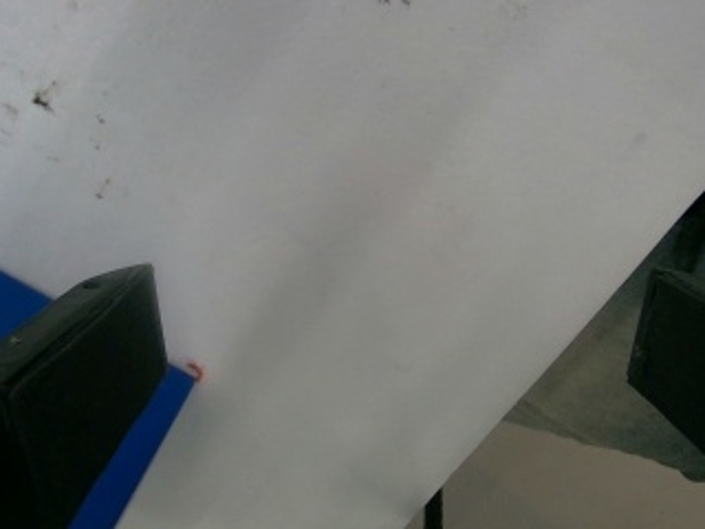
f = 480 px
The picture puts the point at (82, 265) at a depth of 217 mm.
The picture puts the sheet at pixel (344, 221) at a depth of 212 mm.
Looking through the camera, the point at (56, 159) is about 202 mm away.
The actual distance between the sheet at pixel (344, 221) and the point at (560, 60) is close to 110 mm.
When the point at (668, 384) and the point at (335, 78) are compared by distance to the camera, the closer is the point at (668, 384).
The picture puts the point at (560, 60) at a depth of 193 mm.
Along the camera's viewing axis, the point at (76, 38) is 187 mm out.
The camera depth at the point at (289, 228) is 213 mm.
